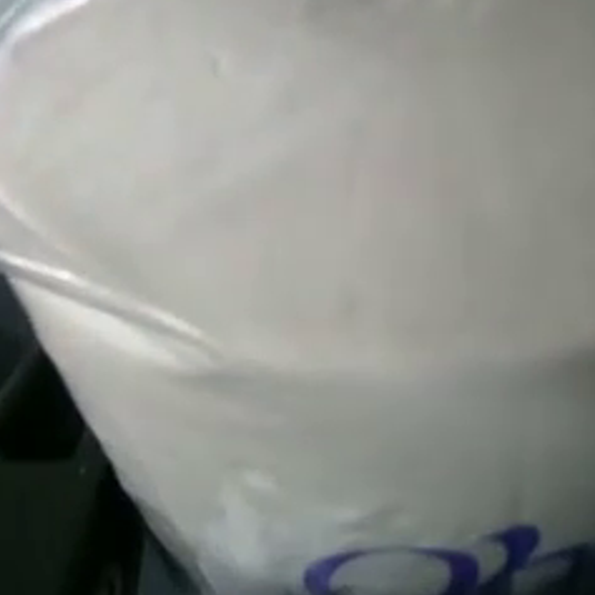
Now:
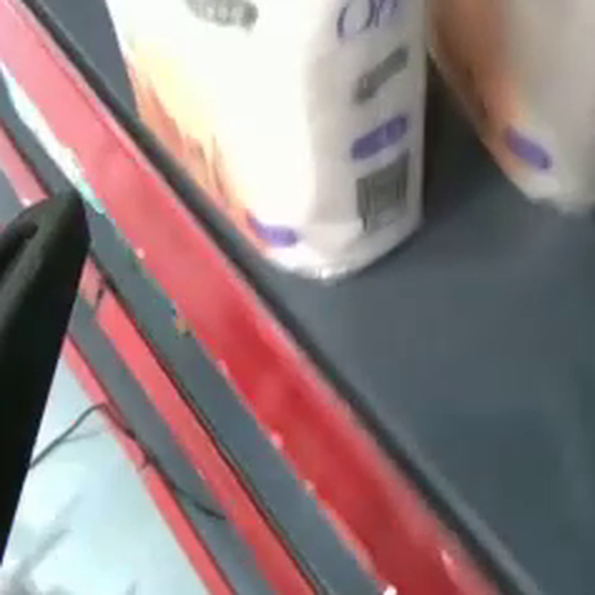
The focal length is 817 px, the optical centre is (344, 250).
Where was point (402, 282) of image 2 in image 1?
out of view
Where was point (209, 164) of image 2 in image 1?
out of view
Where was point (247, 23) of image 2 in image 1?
out of view
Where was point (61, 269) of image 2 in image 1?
on the gripper
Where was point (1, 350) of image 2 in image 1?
on the gripper
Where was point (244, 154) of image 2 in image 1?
out of view
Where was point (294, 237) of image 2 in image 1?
out of view
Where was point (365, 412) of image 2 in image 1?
out of view
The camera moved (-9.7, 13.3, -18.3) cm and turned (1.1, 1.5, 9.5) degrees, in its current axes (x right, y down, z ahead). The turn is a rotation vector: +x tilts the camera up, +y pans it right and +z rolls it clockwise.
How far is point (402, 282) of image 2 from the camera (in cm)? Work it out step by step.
Same point in image 1: out of view, so can't triangulate
Depth by eye ≈ 32.5 cm
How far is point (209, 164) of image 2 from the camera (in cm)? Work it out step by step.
Same point in image 1: out of view, so can't triangulate
Depth by eye ≈ 32.8 cm
